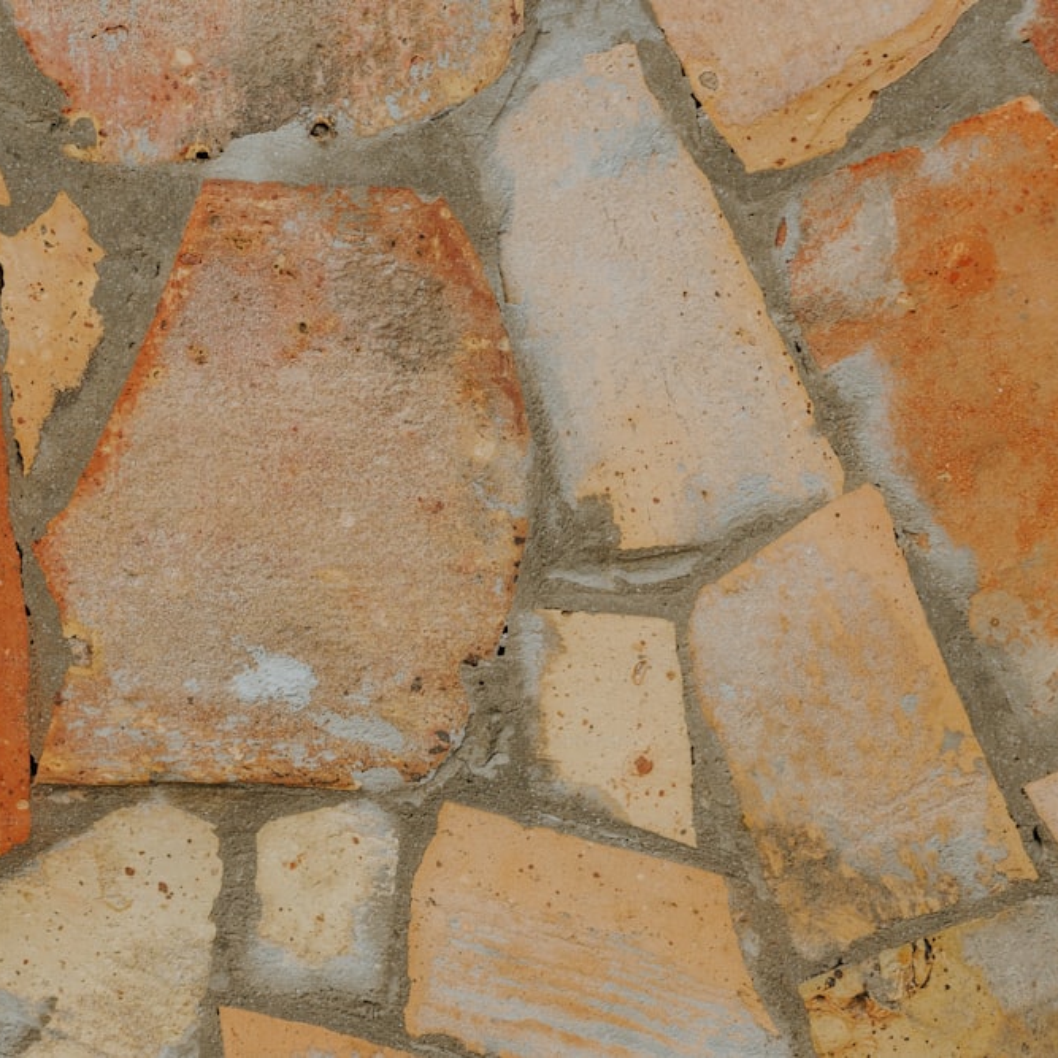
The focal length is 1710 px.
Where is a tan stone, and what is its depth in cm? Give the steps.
Pixel: (647, 321)
Edges: (552, 78), (728, 530)
Apparent span = sqrt((728 - 552)^2 + (530 - 78)^2) = 485 px
True span ≈ 20.4 cm
Depth = focal length * true span / apparent span = 1710 * 20.4 / 485 = 71.9 cm
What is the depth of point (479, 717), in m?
0.735
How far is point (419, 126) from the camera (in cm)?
71.6
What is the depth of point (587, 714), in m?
0.731
